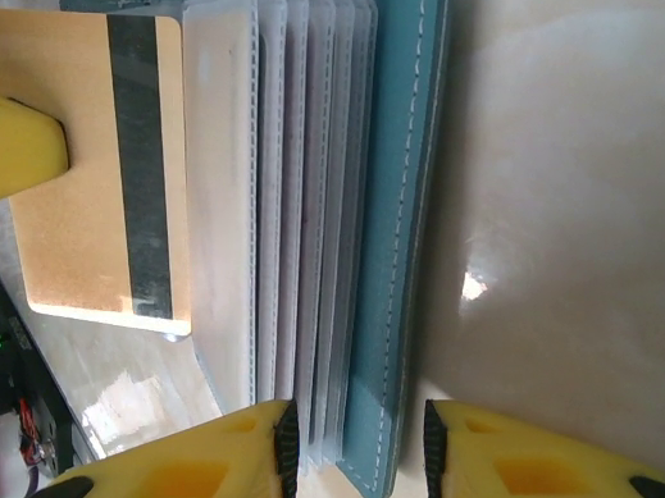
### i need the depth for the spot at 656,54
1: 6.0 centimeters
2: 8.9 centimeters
1

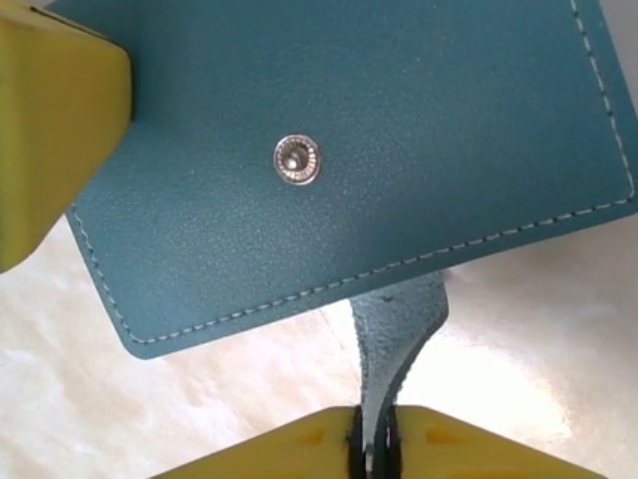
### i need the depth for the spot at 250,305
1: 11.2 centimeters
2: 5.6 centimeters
1

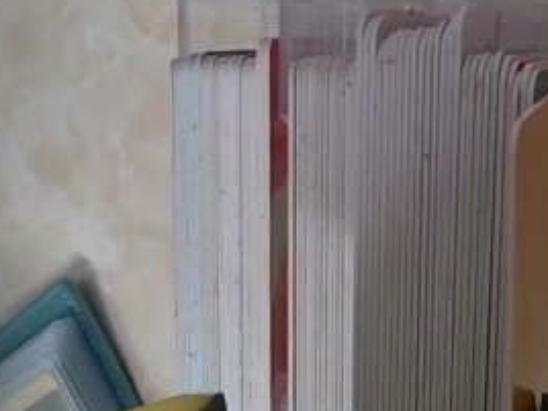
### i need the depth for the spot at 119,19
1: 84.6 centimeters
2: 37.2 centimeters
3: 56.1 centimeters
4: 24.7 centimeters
4

